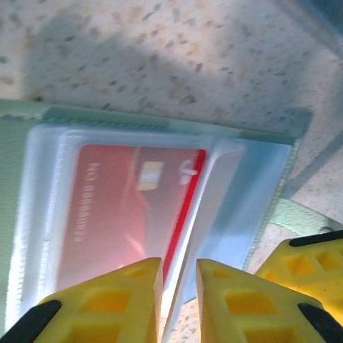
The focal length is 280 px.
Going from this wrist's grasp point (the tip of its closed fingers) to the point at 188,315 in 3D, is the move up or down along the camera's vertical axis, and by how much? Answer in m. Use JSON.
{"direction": "down", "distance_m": 0.060}

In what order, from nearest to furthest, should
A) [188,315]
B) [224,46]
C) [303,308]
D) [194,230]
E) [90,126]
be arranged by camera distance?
[303,308], [90,126], [224,46], [194,230], [188,315]

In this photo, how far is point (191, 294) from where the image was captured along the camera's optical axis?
0.169 metres

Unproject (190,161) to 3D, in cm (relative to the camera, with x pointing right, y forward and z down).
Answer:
(0.8, 11.5, -0.4)

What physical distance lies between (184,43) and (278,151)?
0.304 ft

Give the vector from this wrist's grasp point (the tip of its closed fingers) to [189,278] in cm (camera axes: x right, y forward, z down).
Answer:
(0.8, 6.5, 2.7)

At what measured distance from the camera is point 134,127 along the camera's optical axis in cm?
9.3

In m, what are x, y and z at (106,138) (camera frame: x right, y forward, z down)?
(-0.020, 0.087, -0.010)

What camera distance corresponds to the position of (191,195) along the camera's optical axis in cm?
12.4

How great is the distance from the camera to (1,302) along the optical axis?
0.091 meters

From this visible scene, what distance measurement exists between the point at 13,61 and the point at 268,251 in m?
0.213

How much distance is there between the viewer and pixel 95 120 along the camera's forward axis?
0.278ft

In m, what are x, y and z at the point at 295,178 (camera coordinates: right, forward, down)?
(0.088, 0.195, 0.005)

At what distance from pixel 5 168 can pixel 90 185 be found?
25 mm

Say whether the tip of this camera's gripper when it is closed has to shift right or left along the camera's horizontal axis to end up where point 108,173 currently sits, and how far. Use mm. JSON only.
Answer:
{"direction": "left", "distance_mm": 23}

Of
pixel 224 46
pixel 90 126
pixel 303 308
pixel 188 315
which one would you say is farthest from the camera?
pixel 188 315

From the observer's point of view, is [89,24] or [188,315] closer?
[89,24]

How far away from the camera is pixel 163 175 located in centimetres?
10.8

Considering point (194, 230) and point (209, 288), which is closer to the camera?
point (209, 288)

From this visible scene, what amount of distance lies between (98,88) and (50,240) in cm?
5.1

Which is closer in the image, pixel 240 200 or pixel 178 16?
pixel 178 16

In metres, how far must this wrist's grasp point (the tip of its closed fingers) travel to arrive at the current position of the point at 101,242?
0.031

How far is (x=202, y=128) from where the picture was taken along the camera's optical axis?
0.112m

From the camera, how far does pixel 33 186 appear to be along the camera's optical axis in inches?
3.18

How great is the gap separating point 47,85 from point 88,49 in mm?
15

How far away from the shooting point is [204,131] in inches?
4.45
